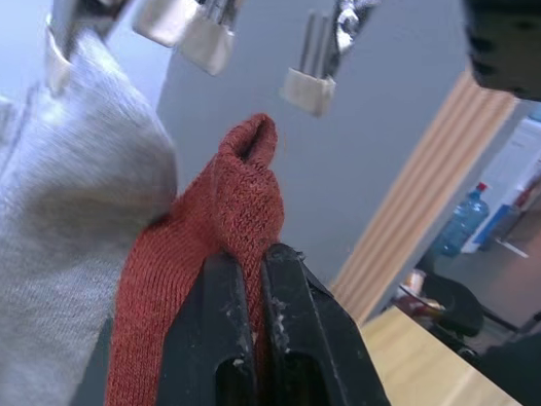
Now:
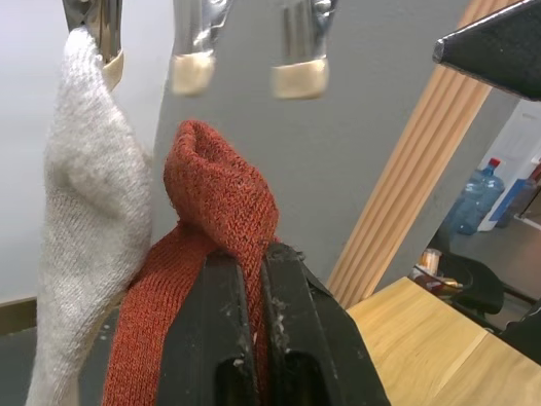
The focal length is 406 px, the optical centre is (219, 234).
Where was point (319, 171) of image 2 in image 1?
[314, 189]
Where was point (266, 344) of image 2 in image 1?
on the gripper
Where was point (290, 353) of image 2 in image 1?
on the gripper
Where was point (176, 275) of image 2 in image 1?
on the gripper
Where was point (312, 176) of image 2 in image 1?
[306, 193]
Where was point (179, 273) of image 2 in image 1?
on the gripper
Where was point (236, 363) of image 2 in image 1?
on the gripper
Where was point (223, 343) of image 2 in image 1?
on the gripper
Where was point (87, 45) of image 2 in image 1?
moved
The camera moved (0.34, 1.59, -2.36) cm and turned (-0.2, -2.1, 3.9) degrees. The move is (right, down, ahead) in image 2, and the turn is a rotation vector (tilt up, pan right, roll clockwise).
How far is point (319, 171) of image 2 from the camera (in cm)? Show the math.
In image 1: (314, 189)
Lens distortion: small
Without the rotation = (314, 189) rotated by (0.2, 2.1, -3.9) degrees = (326, 180)
Shift in y = 180 − 171 = 9 px, too small to triangulate
Estimated depth ≈ 55.8 cm
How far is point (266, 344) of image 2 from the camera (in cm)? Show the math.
In image 1: it moves with the camera, so can't triangulate
Estimated depth ≈ 7.2 cm
